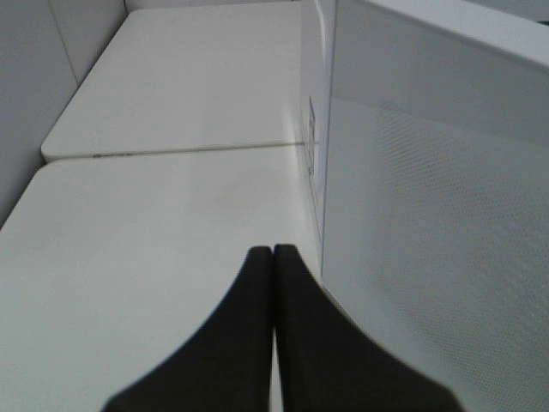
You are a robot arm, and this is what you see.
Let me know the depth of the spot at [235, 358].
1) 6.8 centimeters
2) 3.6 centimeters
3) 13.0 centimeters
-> 1) 6.8 centimeters
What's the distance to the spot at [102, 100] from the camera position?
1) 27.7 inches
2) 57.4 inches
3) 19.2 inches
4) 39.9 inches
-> 1) 27.7 inches
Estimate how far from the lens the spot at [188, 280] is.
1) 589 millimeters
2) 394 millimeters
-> 2) 394 millimeters
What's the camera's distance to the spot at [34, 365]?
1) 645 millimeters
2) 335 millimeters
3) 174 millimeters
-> 2) 335 millimeters
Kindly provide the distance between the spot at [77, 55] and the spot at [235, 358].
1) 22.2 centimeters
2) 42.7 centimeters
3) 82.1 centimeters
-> 3) 82.1 centimeters
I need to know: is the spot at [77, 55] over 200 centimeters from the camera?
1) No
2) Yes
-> 1) No
